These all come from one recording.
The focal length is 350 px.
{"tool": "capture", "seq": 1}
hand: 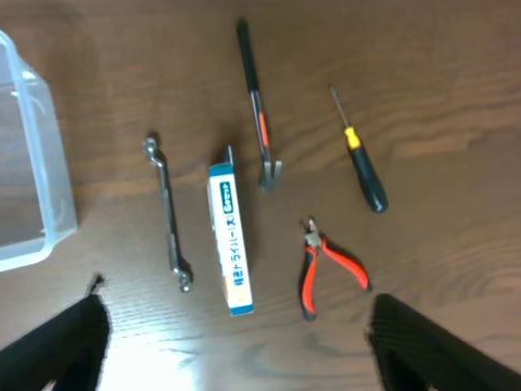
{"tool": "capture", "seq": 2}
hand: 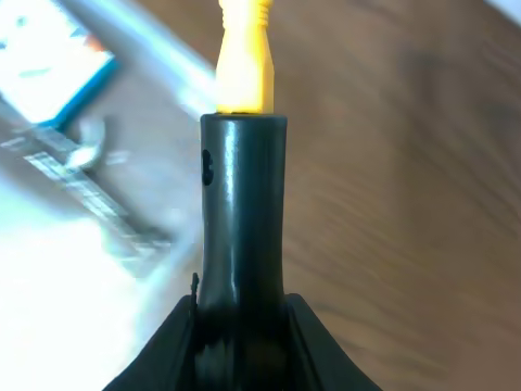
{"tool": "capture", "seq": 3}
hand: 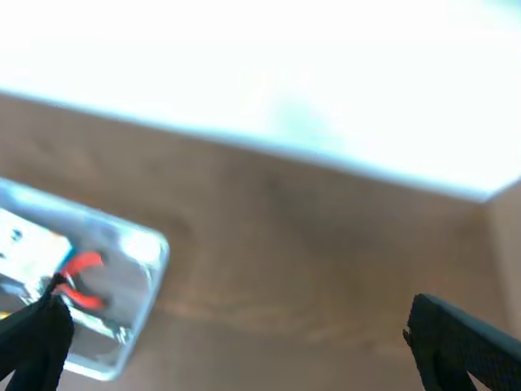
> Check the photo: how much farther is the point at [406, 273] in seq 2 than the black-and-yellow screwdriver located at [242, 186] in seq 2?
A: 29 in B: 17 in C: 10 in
C: 10 in
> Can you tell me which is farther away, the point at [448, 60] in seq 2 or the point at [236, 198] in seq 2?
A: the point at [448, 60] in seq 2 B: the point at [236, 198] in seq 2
A: the point at [448, 60] in seq 2
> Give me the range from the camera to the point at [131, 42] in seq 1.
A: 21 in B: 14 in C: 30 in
B: 14 in
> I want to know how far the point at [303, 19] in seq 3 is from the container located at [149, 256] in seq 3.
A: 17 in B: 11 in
A: 17 in
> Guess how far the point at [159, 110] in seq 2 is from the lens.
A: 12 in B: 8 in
A: 12 in
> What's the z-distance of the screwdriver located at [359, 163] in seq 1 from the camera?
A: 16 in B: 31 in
A: 16 in
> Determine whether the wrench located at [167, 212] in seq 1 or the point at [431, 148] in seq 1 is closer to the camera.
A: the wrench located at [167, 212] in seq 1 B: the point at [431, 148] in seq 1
A: the wrench located at [167, 212] in seq 1
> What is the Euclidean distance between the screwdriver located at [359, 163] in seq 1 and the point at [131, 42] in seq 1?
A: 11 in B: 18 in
A: 11 in
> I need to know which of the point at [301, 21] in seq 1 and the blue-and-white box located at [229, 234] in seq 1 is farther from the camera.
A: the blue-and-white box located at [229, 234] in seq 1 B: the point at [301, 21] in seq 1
B: the point at [301, 21] in seq 1
